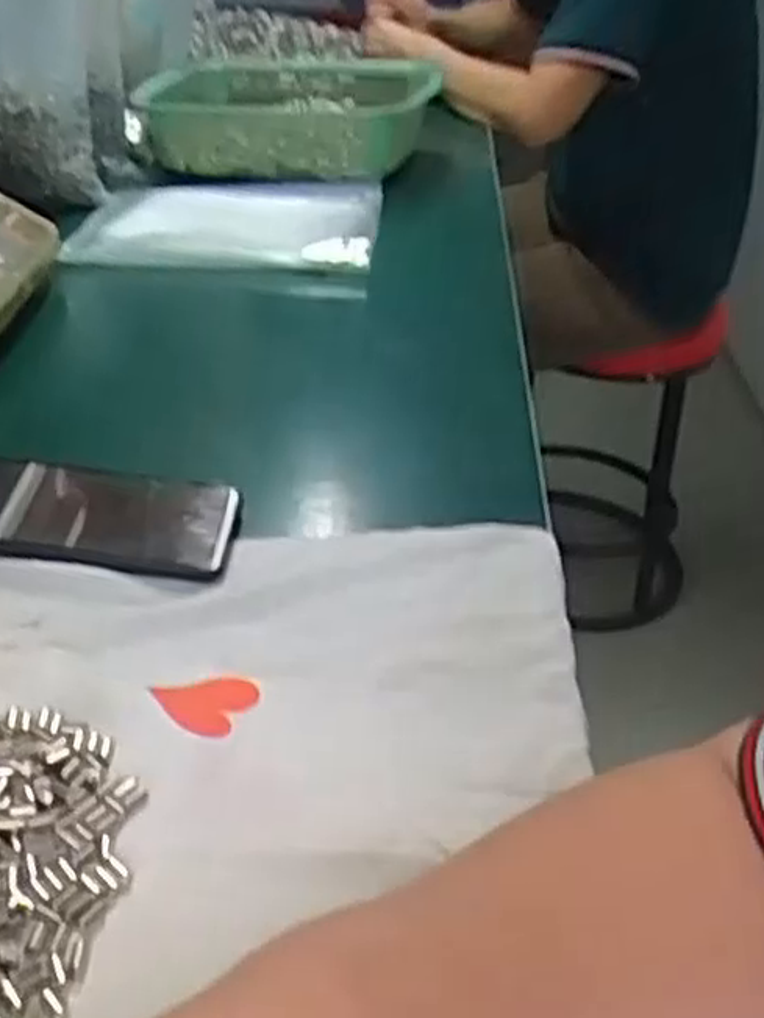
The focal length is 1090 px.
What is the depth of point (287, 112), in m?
1.07
